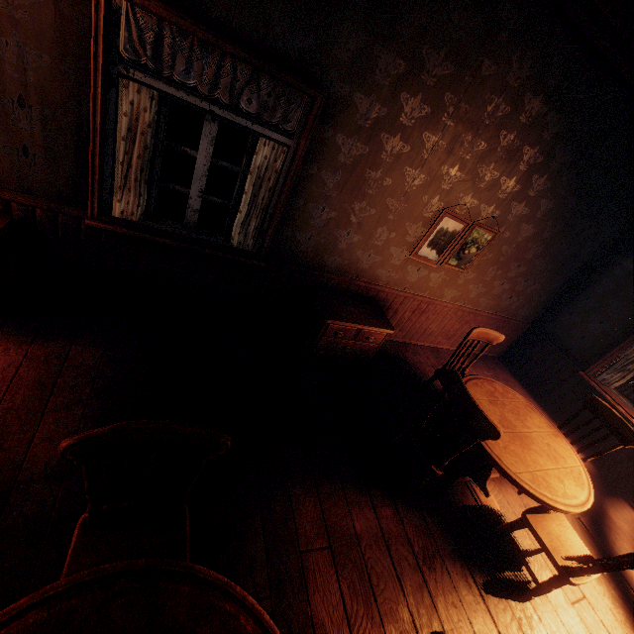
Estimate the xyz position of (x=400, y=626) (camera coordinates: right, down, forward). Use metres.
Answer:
(0.57, 2.10, 2.15)

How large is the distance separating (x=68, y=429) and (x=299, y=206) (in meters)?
2.64

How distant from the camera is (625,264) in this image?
4746 millimetres

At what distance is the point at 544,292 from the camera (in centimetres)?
522

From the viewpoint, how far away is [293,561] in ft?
7.14

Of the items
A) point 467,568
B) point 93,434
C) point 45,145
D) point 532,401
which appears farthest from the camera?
point 532,401

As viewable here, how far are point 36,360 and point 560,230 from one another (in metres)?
6.04

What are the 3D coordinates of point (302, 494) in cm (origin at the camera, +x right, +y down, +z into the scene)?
(-12, 143, 255)

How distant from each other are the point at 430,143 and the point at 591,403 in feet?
10.8

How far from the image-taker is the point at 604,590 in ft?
10.0

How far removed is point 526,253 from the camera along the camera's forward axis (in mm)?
4484

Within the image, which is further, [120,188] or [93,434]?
[120,188]

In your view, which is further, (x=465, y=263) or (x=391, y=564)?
(x=465, y=263)

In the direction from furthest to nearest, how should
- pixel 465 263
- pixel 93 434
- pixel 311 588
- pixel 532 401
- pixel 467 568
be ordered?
1. pixel 532 401
2. pixel 465 263
3. pixel 467 568
4. pixel 311 588
5. pixel 93 434

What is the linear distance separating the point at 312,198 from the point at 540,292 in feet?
14.1

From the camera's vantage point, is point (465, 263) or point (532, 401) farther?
point (532, 401)

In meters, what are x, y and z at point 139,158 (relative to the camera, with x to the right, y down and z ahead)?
(-1.43, -1.28, 2.55)

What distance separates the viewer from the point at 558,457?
119 inches

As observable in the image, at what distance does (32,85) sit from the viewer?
2.15 metres

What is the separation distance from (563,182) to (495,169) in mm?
1067

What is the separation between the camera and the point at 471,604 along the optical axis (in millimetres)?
2445

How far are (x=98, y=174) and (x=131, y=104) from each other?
604 mm

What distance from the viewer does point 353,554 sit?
7.77 ft
